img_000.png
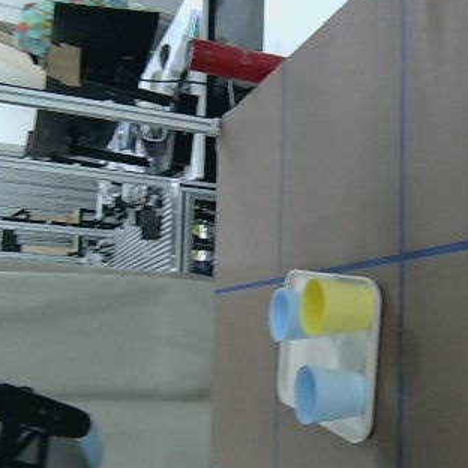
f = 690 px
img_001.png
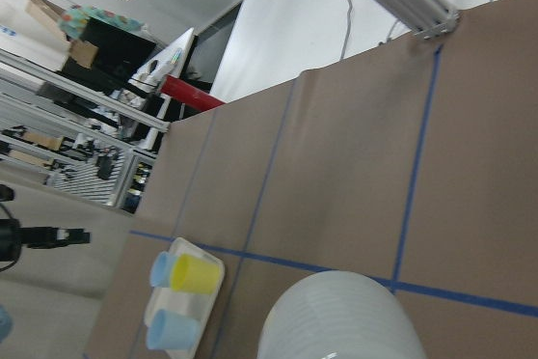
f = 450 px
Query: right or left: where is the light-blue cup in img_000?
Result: Right.
